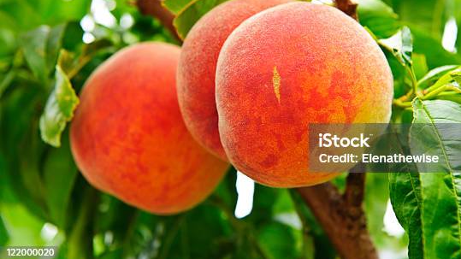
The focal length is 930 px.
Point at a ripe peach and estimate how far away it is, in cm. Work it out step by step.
Position in the image: (296, 88)
Endpoints: (229, 158), (357, 23)
Apparent size = sqrt((357 - 229)**2 + (158 - 23)**2) = 186 px
Actual size ~ 7.1 cm
Distance = focal length * actual size / apparent size = 930 * 7.1 / 186 = 35.5 cm
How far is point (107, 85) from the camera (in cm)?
47.1
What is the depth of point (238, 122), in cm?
35.5
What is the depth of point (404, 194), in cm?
35.2
